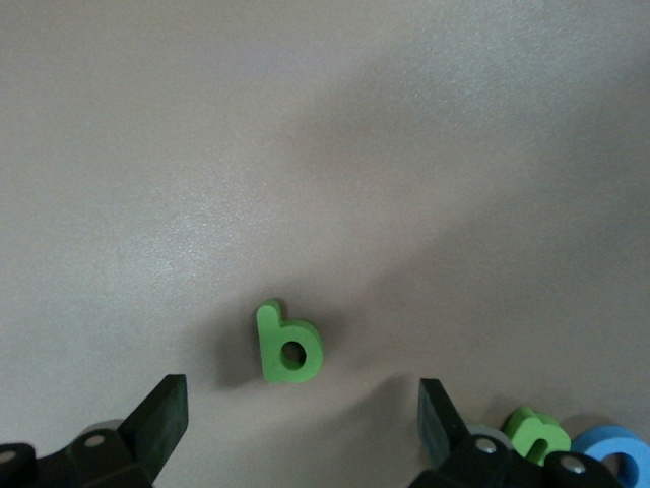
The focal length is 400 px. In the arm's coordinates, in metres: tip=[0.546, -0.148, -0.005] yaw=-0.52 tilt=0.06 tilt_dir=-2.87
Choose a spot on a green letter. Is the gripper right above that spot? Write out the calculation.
Green letter: at (276, 330)
Where the gripper would land: (303, 396)
Error right in the picture ≈ -0.009 m
Error up in the picture ≈ 0.032 m
Picture right, in the arm's axes = (cos(yaw), sin(yaw)) = (cos(-0.52), sin(-0.52)) = (0.868, -0.497)
Picture up, in the arm's axes = (-sin(yaw), cos(yaw)) = (0.497, 0.868)
Move = error right × picture right + error up × picture up = -0.009 × (0.868, -0.497) + 0.032 × (0.497, 0.868) = (0.008, 0.032) m
Goal = tip + move = (0.546, -0.148) + (0.008, 0.032) = (0.554, -0.116) m
Distance to move = √(0.008² + 0.032²) = 0.033 m
Lined up (within 0.02 m)? 0.033 ≥ 0.02, so no
